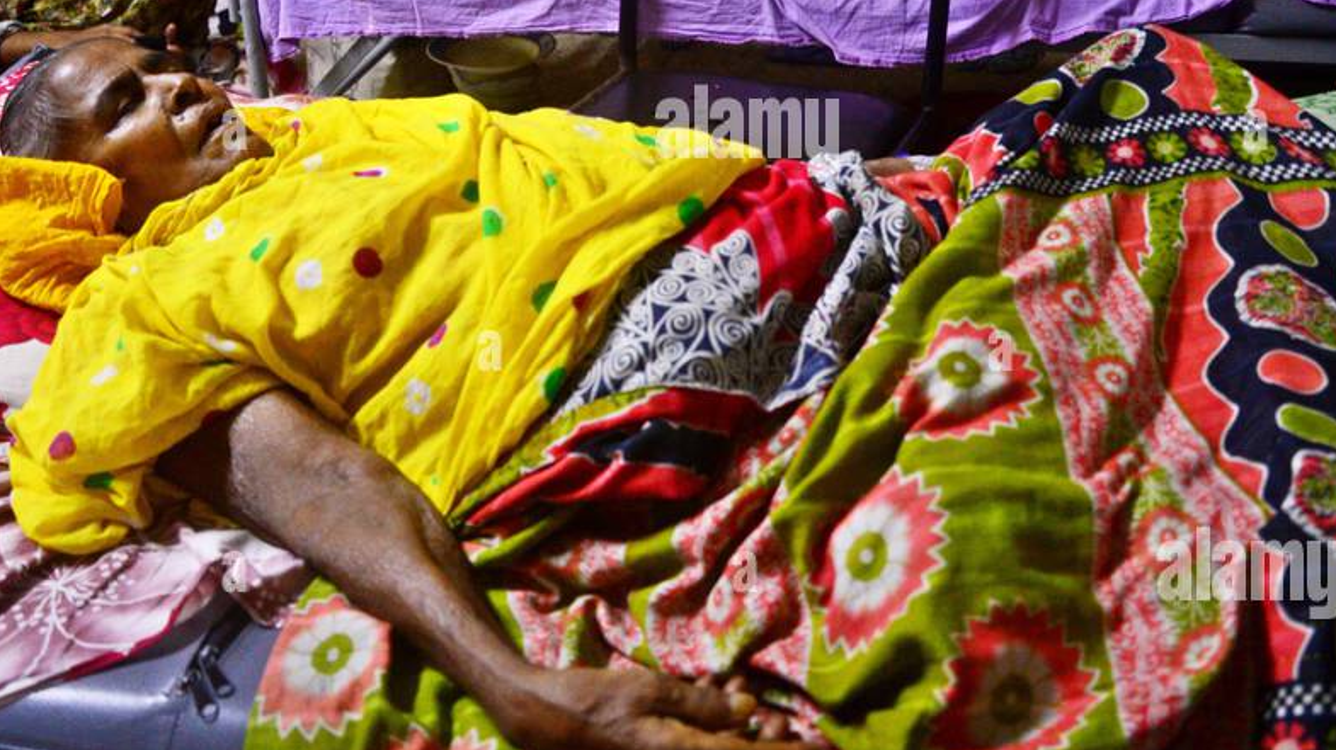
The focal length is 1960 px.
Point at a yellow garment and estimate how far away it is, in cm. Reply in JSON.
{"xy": [354, 296], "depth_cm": 166.4}
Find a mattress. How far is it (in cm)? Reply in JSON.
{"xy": [194, 727], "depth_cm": 155.7}
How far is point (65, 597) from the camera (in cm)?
164.8
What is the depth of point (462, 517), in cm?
161.5
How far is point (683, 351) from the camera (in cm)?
164.8
